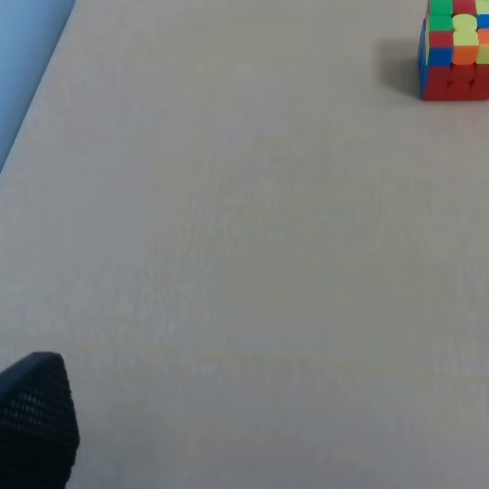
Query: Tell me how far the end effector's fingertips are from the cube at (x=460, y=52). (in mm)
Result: 397 mm
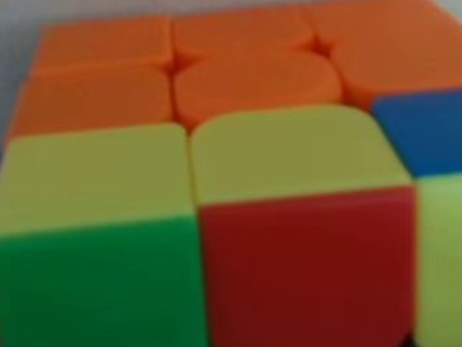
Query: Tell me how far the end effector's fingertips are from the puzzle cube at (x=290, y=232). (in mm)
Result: 41 mm
